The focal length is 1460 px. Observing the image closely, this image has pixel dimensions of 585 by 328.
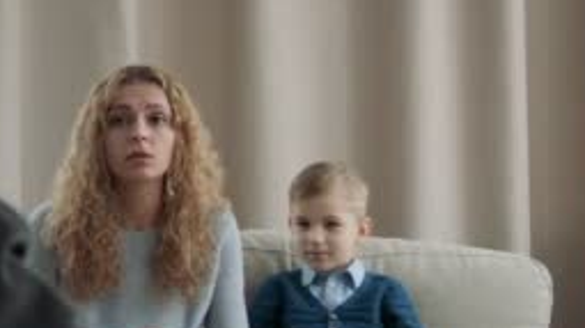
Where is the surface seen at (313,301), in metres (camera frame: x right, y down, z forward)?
(0.05, 0.31, 3.30)

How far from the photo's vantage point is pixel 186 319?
10.0 feet

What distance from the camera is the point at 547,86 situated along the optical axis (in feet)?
14.3

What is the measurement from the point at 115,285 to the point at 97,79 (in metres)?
0.94

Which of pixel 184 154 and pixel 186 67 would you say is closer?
pixel 184 154

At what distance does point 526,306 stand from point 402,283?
313 millimetres

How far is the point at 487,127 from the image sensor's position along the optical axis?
13.9 feet

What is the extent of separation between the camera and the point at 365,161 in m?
4.13

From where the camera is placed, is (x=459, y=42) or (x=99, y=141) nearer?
(x=99, y=141)

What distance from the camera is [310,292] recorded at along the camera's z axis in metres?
3.32

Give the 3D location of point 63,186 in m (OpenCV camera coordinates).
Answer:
(-0.49, 0.05, 3.10)

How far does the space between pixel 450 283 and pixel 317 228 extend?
43 cm

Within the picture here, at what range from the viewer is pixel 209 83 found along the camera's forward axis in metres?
4.01

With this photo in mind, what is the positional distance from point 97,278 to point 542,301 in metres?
1.18

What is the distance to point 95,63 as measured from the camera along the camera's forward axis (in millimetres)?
3801

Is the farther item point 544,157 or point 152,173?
point 544,157

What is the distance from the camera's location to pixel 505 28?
13.9 feet

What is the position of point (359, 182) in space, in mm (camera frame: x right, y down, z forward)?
(149, 42, 3308)

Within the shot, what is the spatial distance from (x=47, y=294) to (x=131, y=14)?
9.78 ft

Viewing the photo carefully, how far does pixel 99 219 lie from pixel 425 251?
898mm

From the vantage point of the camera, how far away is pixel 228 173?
3.97 meters
